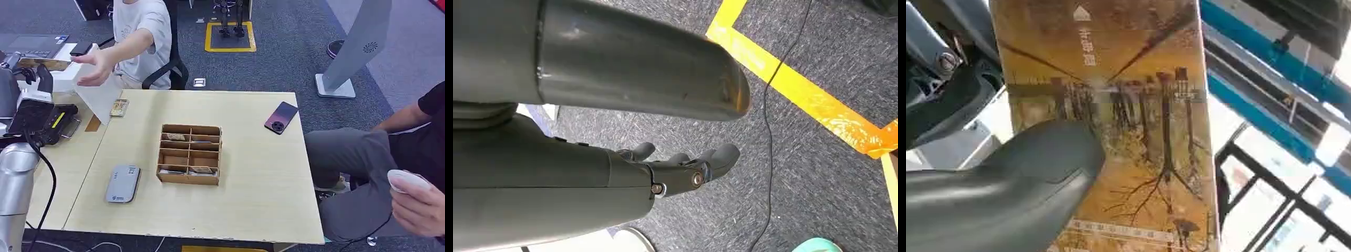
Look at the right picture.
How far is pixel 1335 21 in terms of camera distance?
2786mm

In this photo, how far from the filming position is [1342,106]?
3211 millimetres

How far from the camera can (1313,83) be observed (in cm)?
329.1

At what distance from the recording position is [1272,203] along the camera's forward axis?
4.797 metres

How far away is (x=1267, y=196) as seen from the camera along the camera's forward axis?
15.840 feet

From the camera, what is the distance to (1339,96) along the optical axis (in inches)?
127.72

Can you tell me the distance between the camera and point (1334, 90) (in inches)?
128.60

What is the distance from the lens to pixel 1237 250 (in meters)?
4.676
